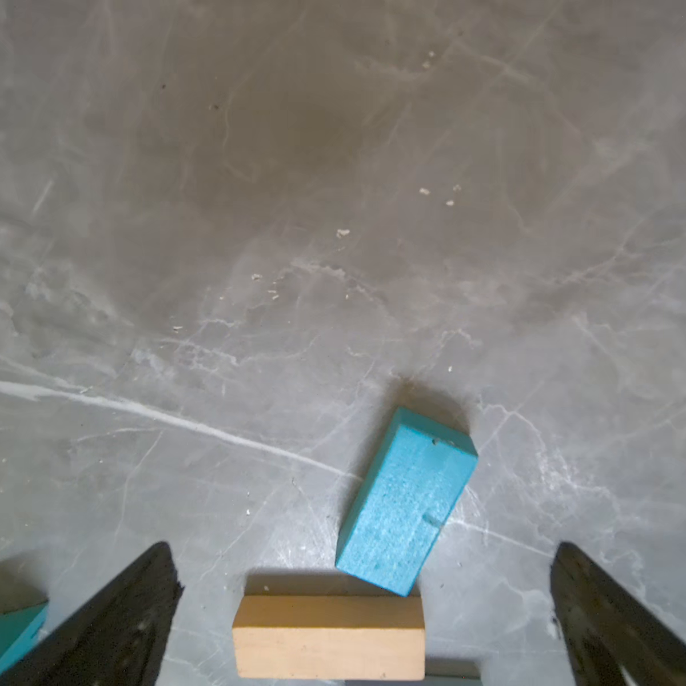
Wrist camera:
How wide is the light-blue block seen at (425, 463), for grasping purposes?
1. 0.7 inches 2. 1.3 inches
2
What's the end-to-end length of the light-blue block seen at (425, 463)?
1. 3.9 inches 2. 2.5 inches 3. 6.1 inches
2
